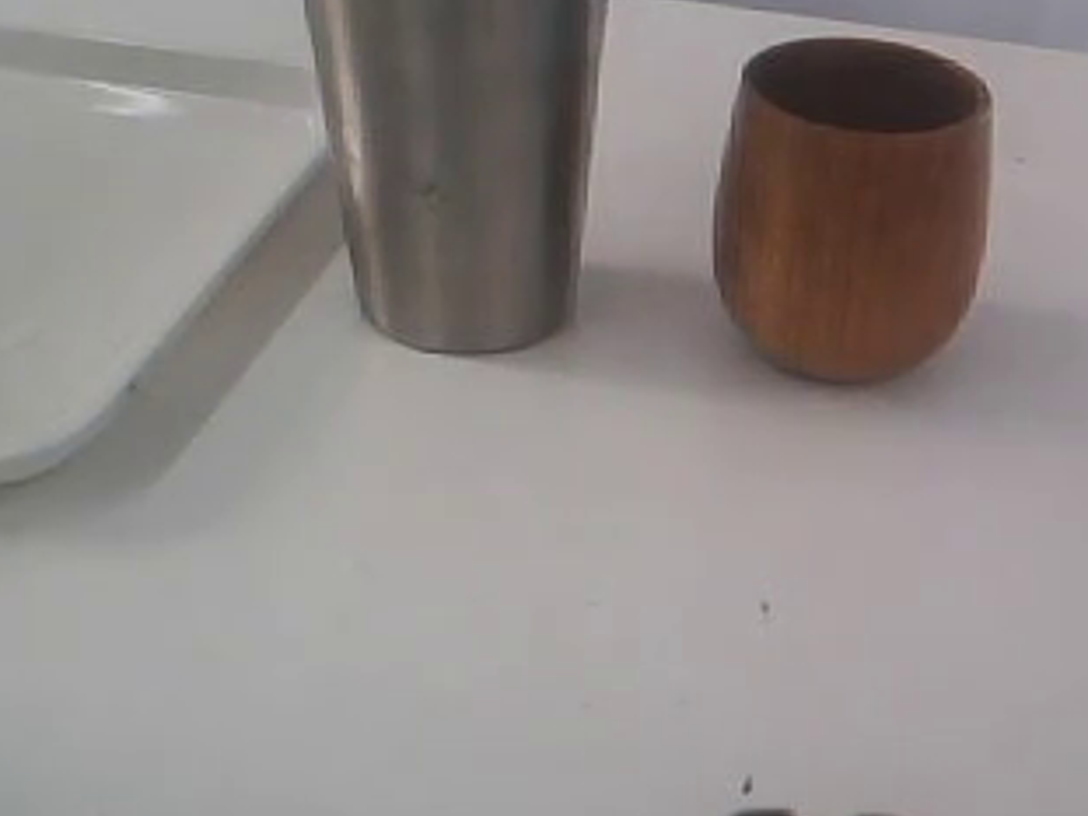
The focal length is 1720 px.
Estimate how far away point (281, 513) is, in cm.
42.2
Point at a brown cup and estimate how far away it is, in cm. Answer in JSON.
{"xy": [851, 204], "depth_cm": 44.6}
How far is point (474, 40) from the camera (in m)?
0.42
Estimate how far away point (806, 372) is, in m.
0.50
